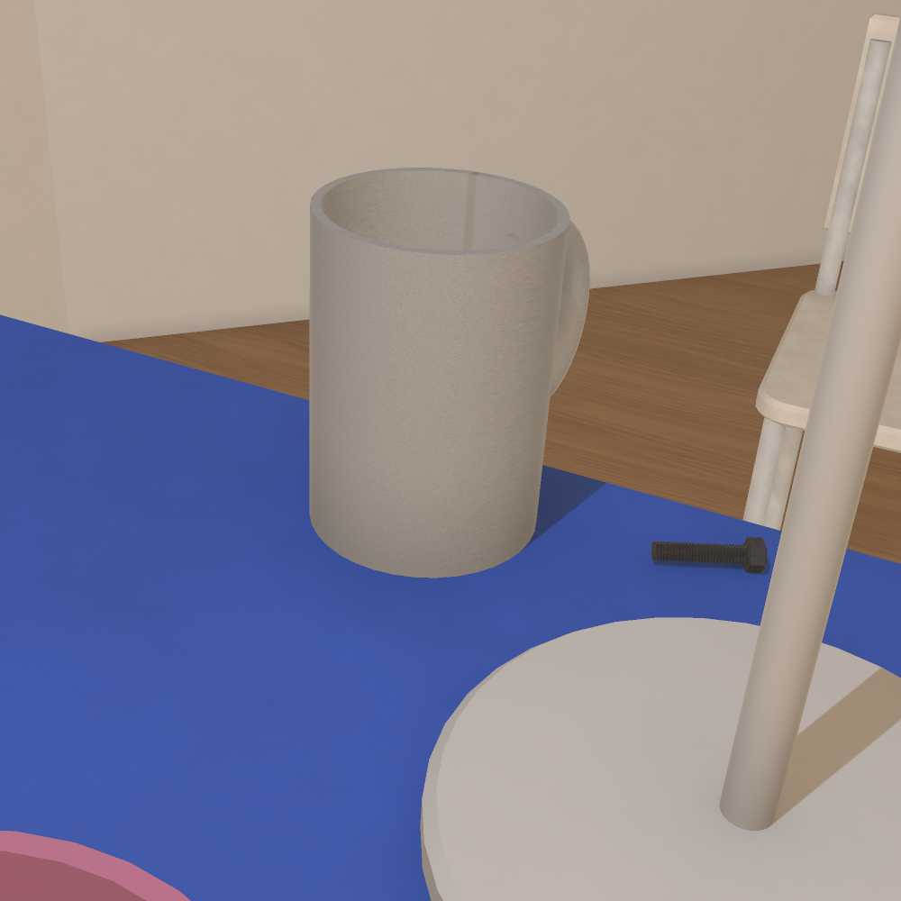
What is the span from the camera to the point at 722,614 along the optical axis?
14.05 inches

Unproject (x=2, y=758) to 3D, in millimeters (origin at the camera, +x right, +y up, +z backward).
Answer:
(-105, -72, -292)

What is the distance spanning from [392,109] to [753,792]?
2453mm

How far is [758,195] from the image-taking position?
305.0 cm

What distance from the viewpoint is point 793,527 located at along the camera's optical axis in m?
0.232

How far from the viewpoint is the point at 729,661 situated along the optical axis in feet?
1.038

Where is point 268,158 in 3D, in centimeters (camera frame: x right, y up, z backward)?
(-37.0, 59.6, -252.9)

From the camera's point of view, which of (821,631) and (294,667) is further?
(294,667)

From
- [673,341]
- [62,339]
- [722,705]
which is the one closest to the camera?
[722,705]

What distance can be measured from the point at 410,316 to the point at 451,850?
0.135 meters

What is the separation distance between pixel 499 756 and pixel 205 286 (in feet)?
7.954

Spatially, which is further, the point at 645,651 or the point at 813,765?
the point at 645,651

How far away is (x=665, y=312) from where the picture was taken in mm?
2896

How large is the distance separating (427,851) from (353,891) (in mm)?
19

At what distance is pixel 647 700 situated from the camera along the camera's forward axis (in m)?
0.302

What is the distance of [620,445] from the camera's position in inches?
91.75

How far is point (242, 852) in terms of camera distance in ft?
0.891
